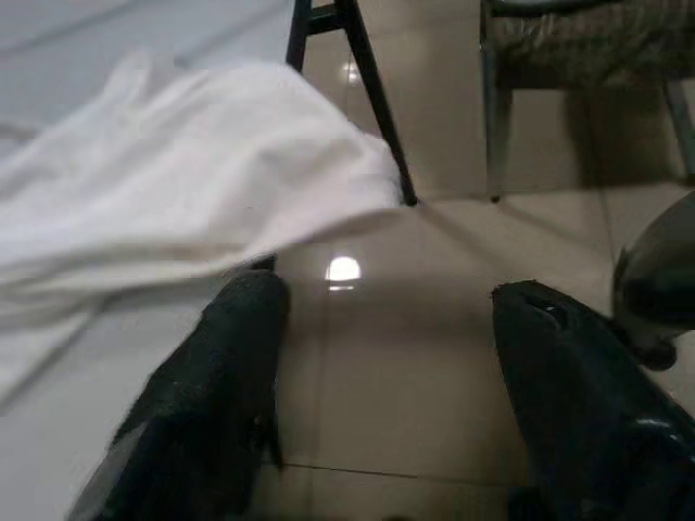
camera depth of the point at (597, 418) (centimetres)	6.3
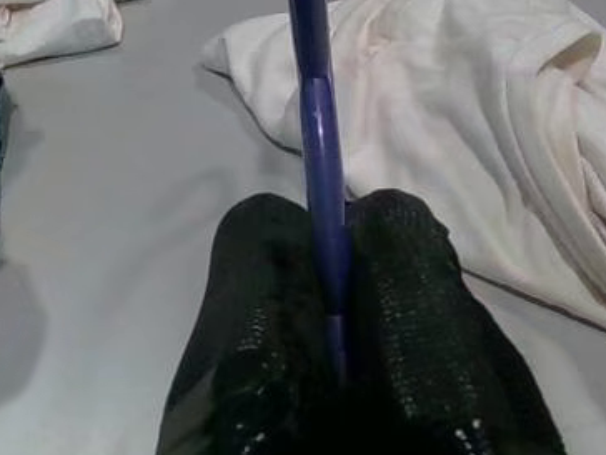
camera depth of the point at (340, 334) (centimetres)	8.0
